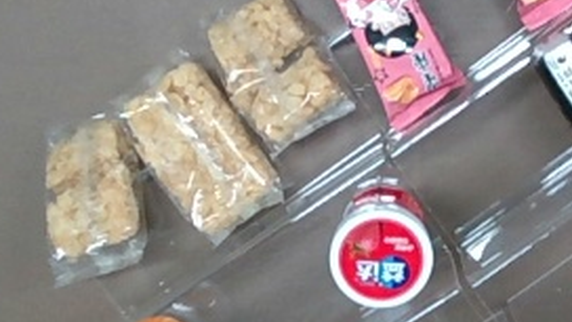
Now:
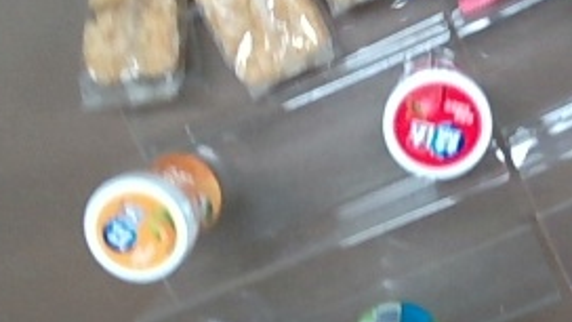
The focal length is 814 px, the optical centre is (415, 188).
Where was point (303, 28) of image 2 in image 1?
[249, 173]
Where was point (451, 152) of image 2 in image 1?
[399, 281]
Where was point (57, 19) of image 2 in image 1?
[21, 202]
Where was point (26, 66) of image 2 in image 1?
out of view
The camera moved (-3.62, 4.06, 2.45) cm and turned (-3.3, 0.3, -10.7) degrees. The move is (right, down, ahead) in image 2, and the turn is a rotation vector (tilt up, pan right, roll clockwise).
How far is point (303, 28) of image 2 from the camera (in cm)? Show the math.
In image 1: (249, 173)
Lens distortion: small
Corrected for the turn = (249, 173) rotated by (3.3, -0.3, 10.7) degrees = (254, 95)
Shift in y = 95 - 28 = 67 px
Pixels from centre = 95 - 188 = -93 px
Depth = (focal length * move down - pixels from centre * move ahead) / shift = (814 * 4.06 - (-93) * 2.45) / 67 = (3304.84 - (-227.85)) / 67 = 3532.69 / 67 = 52.7 cm
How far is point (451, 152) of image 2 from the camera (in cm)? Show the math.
In image 1: (399, 281)
Lens distortion: small
Corrected for the turn = (399, 281) rotated by (3.3, -0.3, 10.7) degrees = (382, 229)
Shift in y = 229 - 152 = 77 px
Pixels from centre = 229 - 188 = 41 px
Depth = (focal length * move down - pixels from centre * move ahead) / shift = (814 * 4.06 - 41 * 2.45) / 77 = (3304.84 - 100.45) / 77 = 3204.39 / 77 = 41.6 cm
